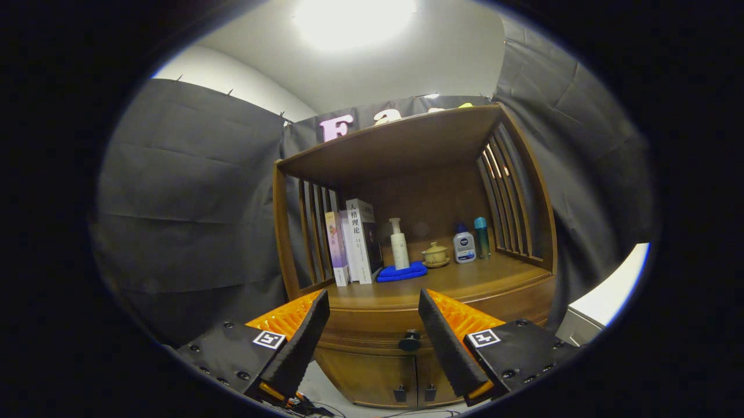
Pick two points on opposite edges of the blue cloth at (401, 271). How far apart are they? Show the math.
Actual size ≈ 13.2 cm
Opposite edges: (377, 276), (425, 267)
Apparent size = √((425 − 377)² + (276 − 267)²) = 49 px
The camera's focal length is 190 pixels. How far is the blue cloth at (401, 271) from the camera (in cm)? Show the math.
Distance = focal length × actual size / apparent size = 190 × 13.2 / 49 = 51.2 cm
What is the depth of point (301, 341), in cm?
7.3
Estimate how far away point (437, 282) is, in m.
0.394
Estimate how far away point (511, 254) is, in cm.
41.0
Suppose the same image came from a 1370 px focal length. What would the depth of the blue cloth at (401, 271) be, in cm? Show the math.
Distance = focal length × actual size / apparent size = 1370 × 13.2 / 49 = 369.1 cm
